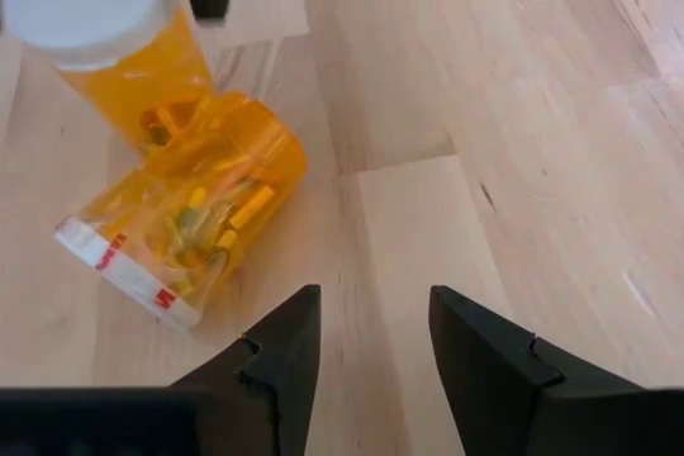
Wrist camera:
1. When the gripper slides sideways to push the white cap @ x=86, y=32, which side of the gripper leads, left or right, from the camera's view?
left
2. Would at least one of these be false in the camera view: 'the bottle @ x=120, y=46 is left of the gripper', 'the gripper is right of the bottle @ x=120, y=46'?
no
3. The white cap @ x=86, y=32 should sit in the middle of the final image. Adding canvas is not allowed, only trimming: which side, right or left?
right
